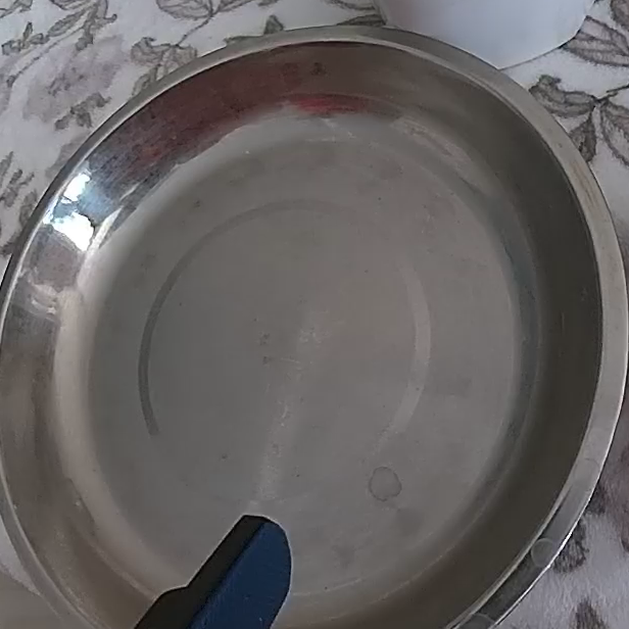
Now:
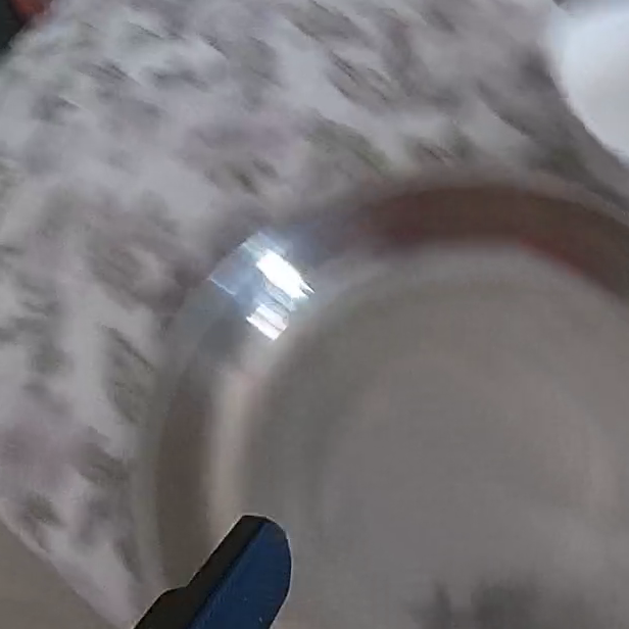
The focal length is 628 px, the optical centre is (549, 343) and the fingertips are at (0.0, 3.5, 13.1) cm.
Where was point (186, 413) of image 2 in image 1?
[29, 345]
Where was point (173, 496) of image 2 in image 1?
[20, 425]
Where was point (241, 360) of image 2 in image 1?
[69, 280]
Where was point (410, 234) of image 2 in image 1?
[211, 116]
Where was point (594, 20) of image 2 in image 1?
out of view
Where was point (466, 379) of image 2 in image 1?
[275, 248]
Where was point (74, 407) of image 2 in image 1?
out of view
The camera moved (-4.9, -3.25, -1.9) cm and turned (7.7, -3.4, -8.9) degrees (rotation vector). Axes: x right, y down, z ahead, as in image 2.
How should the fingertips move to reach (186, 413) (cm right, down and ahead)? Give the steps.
Same point in image 1: (29, 345)
Lens distortion: too large to triangulate
Depth ≈ 21.3 cm
Right of the camera ≈ -14.1 cm
Down from the camera ≈ 2.7 cm
Offset = (right, down, depth) − fingertips = (-14.1, 2.7, 21.3) − (0.0, 3.5, 13.1) = (-14.1, -0.8, 8.2) cm
Between the fingers? no
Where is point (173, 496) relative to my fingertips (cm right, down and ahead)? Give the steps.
Same point in image 1: (20, 425)
Lens distortion: too large to triangulate
Depth ≈ 19.7 cm
Right of the camera ≈ -13.9 cm
Down from the camera ≈ 5.7 cm
Offset = (right, down, depth) − fingertips = (-13.9, 5.7, 19.7) − (0.0, 3.5, 13.1) = (-13.9, 2.2, 6.6) cm
Between the fingers? no
